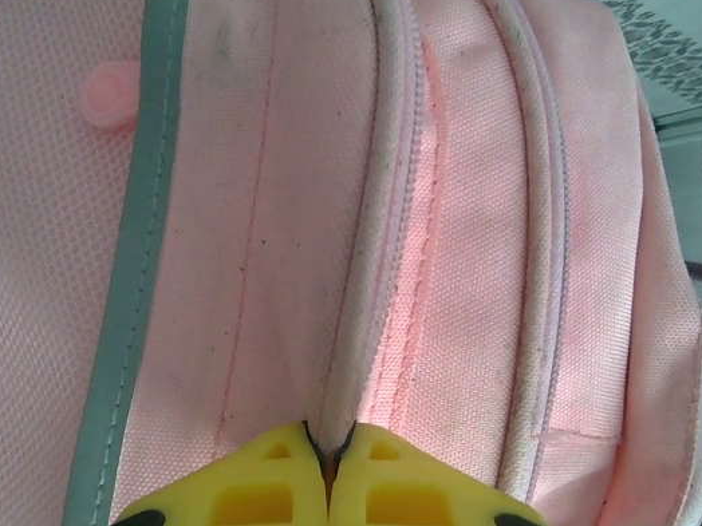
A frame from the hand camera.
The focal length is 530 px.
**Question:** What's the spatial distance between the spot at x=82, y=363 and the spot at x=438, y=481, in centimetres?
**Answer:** 7.6

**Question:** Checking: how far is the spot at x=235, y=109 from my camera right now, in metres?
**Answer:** 0.099

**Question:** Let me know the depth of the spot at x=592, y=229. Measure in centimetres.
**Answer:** 12.0

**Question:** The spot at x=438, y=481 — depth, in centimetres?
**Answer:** 7.2

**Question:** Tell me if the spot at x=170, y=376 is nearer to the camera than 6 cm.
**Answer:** No.

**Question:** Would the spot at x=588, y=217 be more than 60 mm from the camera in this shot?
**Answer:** Yes.

